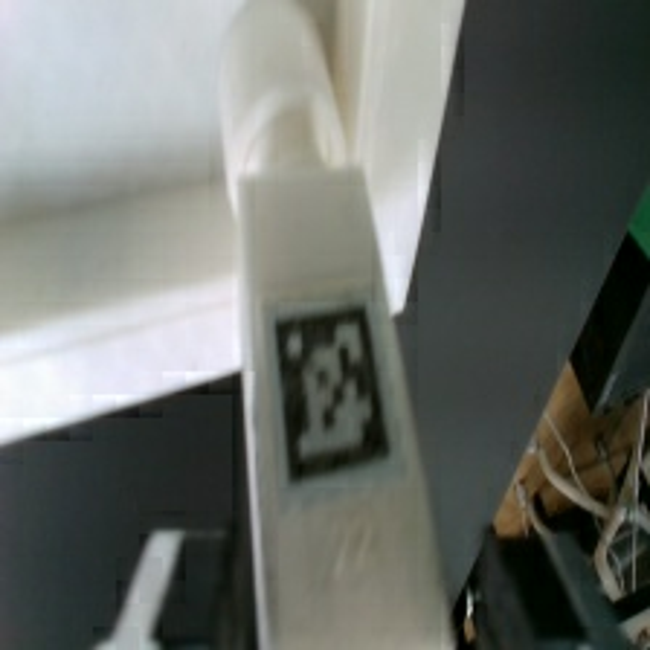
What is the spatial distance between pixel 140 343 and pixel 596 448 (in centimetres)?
282.9

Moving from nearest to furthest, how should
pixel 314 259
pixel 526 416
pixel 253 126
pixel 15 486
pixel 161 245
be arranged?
pixel 314 259 → pixel 253 126 → pixel 161 245 → pixel 15 486 → pixel 526 416

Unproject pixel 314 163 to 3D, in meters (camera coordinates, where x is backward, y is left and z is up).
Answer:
(-0.120, 0.004, 0.023)

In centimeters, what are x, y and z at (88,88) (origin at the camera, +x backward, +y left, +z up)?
(-12.8, 6.7, 3.6)

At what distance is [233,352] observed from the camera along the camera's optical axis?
0.155 m

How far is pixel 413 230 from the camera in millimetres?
154

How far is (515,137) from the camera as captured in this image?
0.190 m

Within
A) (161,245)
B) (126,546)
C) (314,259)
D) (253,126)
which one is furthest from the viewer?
(126,546)

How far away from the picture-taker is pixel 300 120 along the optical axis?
11.9 centimetres

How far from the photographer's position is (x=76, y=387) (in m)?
0.143

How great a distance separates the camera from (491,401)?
294mm

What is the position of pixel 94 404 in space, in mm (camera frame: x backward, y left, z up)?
(-148, 75, -15)

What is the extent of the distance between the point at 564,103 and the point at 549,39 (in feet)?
0.081

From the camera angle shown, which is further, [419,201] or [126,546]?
[126,546]

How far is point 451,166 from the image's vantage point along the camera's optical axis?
188 millimetres

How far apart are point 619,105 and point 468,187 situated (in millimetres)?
70

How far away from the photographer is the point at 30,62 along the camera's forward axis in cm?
12.0

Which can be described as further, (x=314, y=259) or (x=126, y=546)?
(x=126, y=546)

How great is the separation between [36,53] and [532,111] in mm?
173

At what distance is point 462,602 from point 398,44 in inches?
17.13

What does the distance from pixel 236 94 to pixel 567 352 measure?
9.78 inches

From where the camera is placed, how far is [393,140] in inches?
5.24

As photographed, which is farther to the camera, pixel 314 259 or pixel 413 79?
pixel 413 79
